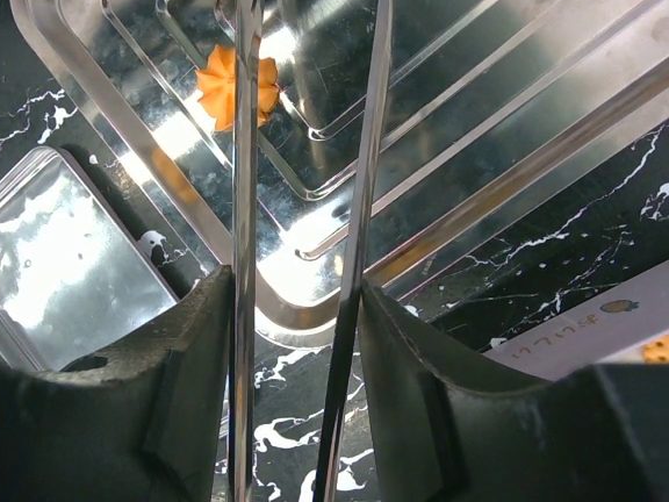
- fingertip-to-tray @ column 40, row 260 distance: 7.8 inches
- forward TCP travel left to the orange flower-shaped cookie @ column 216, row 80: 4.5 inches
- the orange flower-shaped cookie @ column 216, row 80 side relative to gripper (left/right): Left
